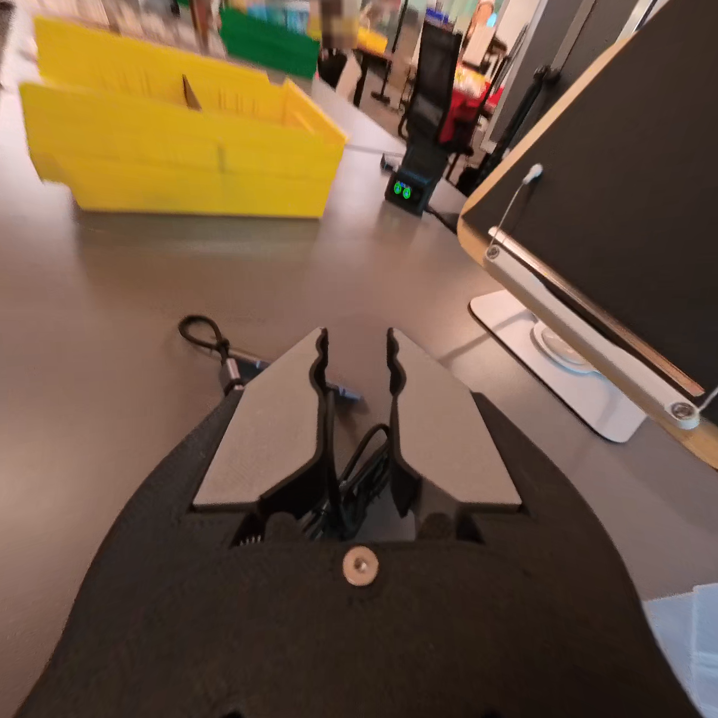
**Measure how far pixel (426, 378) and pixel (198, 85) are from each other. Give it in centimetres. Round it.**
54

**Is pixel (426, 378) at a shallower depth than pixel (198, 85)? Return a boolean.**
True

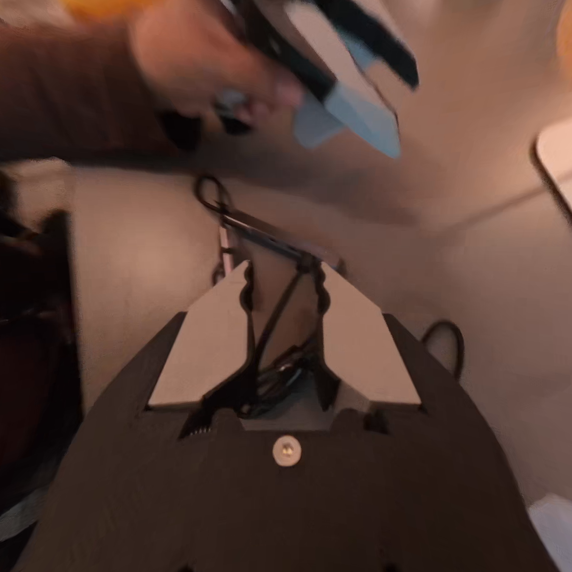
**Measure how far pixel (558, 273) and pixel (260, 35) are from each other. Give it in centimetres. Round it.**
29

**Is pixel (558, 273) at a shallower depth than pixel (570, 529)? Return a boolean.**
False

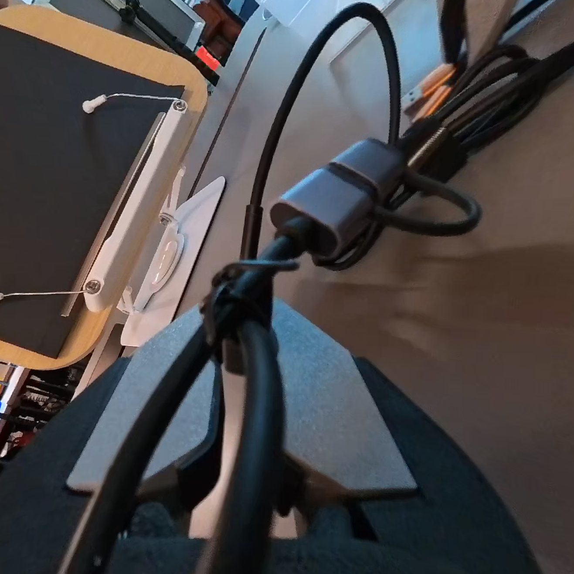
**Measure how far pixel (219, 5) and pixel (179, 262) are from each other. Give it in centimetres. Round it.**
265

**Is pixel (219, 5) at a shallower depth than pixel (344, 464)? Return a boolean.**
False

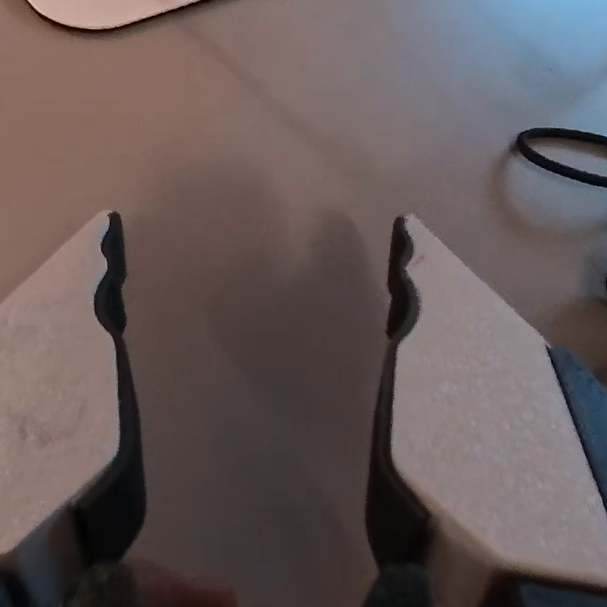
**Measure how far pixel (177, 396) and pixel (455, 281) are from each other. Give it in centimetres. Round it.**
11

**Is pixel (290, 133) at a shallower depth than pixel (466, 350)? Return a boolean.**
False

